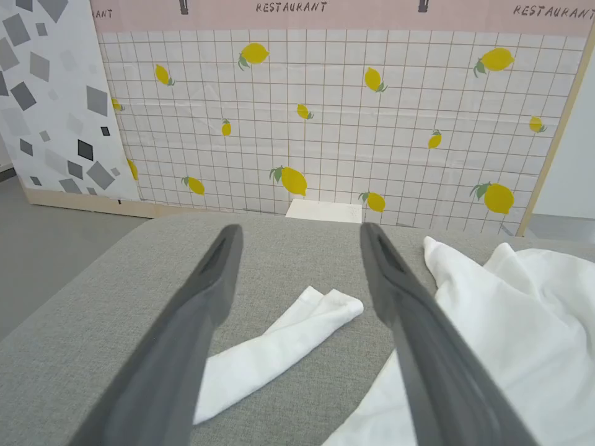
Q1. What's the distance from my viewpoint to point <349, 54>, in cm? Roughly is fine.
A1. 74 centimeters

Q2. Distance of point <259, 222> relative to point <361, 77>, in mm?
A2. 539 millimeters

